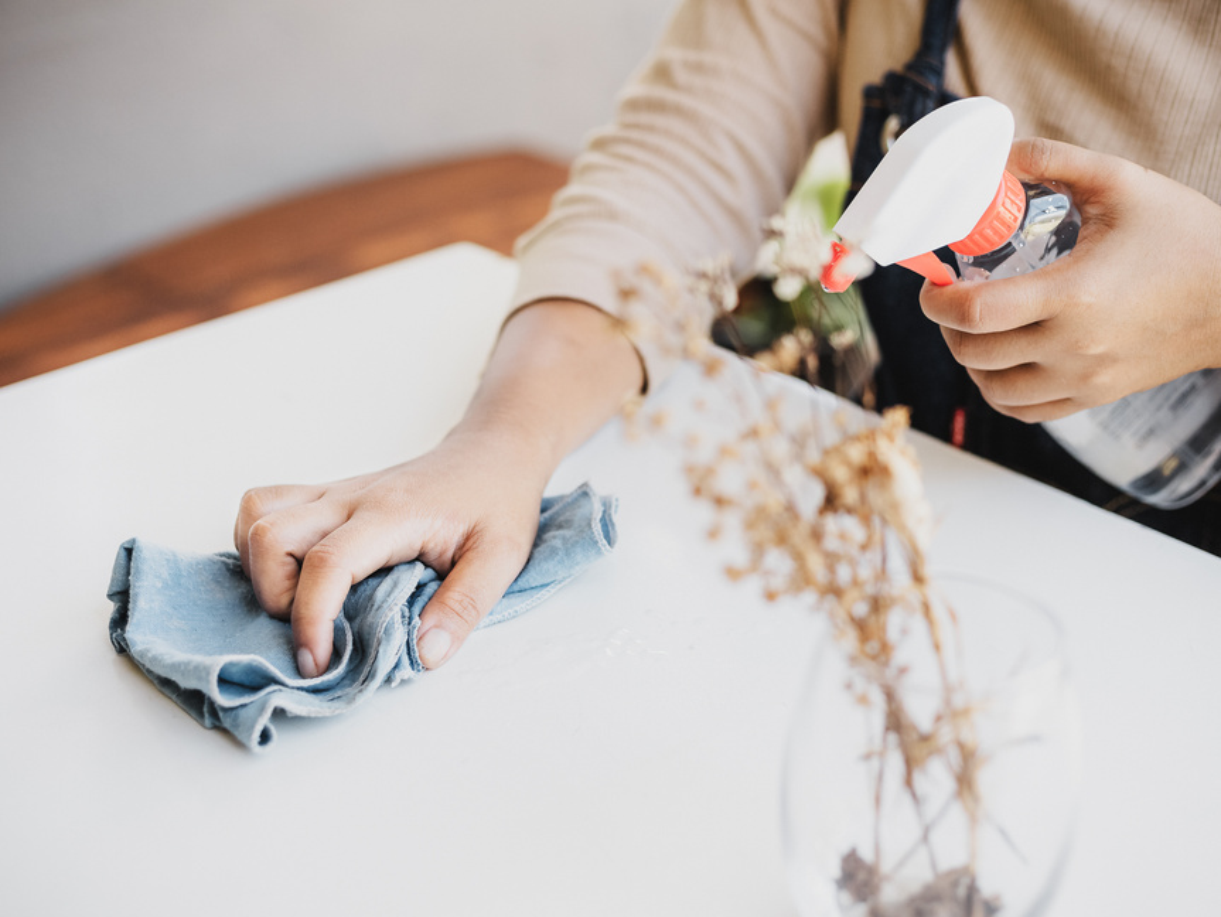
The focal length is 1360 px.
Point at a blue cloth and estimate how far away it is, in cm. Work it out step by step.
Pixel: (256, 647)
Opposite edges: (120, 651), (613, 545)
Size in pixels = sqrt((613 - 120)**2 + (651 - 545)**2) = 504 px
Actual size ~ 25.0 cm
Distance from the camera = focal length * actual size / size in pixels = 1360 * 25.0 / 504 = 67.5 cm
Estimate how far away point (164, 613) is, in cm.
67.8
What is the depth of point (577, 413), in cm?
84.1
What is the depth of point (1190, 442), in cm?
79.3
